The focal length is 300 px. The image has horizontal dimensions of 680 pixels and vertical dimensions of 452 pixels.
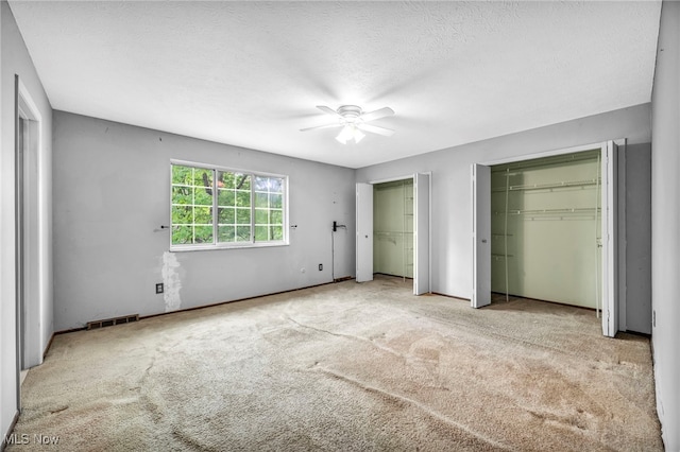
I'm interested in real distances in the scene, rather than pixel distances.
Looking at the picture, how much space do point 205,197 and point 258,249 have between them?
121 centimetres

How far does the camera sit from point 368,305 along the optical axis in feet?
15.3

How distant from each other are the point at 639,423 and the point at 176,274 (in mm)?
4880

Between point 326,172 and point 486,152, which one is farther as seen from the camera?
point 326,172

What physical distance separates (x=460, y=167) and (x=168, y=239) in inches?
181

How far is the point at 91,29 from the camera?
2.04 meters

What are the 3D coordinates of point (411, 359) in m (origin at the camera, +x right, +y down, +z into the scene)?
(0.66, 1.22, 2.78)

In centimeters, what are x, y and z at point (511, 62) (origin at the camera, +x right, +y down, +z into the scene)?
(139, -133, 246)

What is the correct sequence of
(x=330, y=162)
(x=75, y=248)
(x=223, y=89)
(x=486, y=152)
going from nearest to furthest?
(x=223, y=89) → (x=75, y=248) → (x=486, y=152) → (x=330, y=162)

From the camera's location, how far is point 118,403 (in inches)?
83.5

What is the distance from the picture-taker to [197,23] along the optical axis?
1993mm

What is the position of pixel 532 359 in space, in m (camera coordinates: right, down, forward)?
(1.78, 1.23, 2.79)

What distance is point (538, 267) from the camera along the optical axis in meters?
4.90

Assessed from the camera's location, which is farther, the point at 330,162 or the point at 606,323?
the point at 330,162

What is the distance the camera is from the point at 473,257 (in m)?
4.50

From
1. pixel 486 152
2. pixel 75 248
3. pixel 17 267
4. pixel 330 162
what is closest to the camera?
pixel 17 267

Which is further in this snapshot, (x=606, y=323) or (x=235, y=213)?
(x=235, y=213)

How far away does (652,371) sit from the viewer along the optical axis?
2512mm

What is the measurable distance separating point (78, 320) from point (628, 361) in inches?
226

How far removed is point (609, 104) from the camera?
337 centimetres

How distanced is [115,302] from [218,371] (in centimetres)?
221

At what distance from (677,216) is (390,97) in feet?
7.74

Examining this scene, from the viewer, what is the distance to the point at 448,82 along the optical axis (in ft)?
9.14
